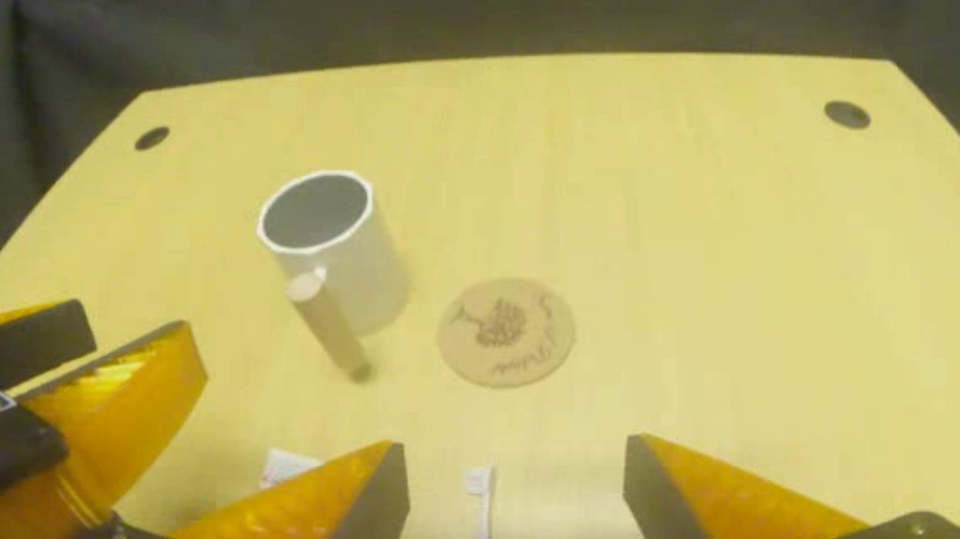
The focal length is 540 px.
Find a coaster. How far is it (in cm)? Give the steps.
Pixel: (509, 320)
Edges: (438, 332), (573, 332)
Apparent size = 573 - 438 = 135 px
Actual size: about 8.3 cm
Depth = focal length * actual size / apparent size = 540 * 8.3 / 135 = 33.2 cm
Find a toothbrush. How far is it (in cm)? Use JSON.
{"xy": [480, 472], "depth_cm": 24.7}
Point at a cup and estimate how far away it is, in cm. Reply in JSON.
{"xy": [306, 230], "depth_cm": 33.1}
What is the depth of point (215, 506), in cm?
22.7
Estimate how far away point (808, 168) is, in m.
0.427
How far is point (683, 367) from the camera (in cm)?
28.9
